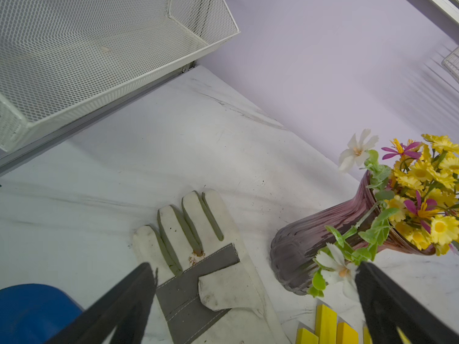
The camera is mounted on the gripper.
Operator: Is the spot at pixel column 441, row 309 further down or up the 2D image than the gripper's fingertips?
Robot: down
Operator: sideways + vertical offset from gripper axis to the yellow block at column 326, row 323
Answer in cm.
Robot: 10.6 cm right, 27.8 cm down
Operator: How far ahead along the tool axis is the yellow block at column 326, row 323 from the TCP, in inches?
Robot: about 4.7 in
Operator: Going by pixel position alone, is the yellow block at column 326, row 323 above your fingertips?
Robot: no
